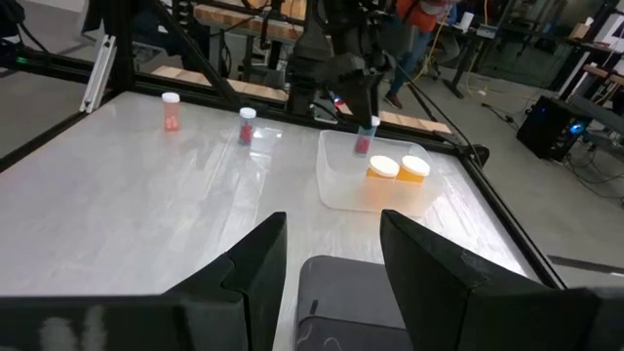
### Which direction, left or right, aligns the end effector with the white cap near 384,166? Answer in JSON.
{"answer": "right"}

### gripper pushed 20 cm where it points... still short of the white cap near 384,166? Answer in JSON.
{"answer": true}

